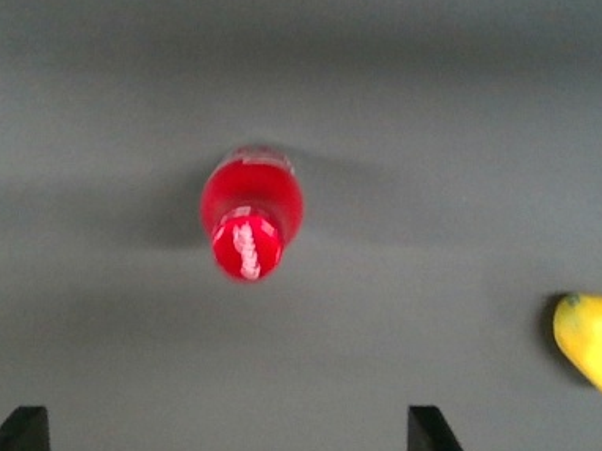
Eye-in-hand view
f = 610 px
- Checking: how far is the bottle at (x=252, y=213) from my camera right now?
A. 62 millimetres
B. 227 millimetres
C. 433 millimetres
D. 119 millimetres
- B.
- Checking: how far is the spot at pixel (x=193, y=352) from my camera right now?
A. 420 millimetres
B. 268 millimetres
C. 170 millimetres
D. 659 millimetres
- A.
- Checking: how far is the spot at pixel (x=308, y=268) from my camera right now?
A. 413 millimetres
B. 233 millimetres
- A.
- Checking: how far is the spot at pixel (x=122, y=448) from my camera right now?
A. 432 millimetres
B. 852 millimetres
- A.
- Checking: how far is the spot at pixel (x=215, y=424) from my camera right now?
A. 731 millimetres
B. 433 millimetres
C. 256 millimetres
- B.
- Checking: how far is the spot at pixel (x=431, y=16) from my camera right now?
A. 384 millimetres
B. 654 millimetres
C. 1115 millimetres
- A.
